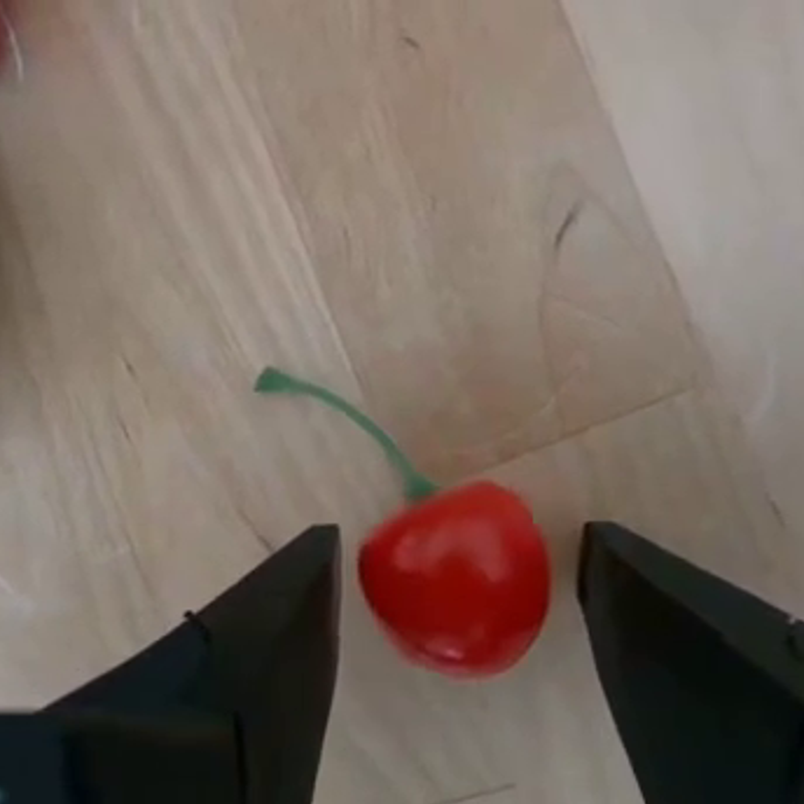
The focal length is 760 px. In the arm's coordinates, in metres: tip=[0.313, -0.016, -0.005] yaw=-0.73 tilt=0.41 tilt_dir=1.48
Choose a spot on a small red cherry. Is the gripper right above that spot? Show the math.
Small red cherry: at (454, 576)
Spot straight below the gripper: (460, 555)
Offset right in the image ≈ 0.001 m
Offset up in the image ≈ -0.001 m
Image right, in the arm's axes = (cos(yaw), sin(yaw)) = (cos(-0.73), sin(-0.73)) = (0.745, -0.667)
Image up, in the arm's axes = (-sin(yaw), cos(yaw)) = (0.667, 0.745)
Move = offset right × image right + offset up × image up = 0.001 × (0.745, -0.667) + (-0.001) × (0.667, 0.745) = (0.000, -0.001) m
Goal = tip + move = (0.313, -0.016) + (0.000, -0.001) = (0.313, -0.017) m
Length of the move = √(0.000² + (-0.001)²) = 0.001 m
Lined up (within 0.02 m)? 0.001 < 0.02, so yes
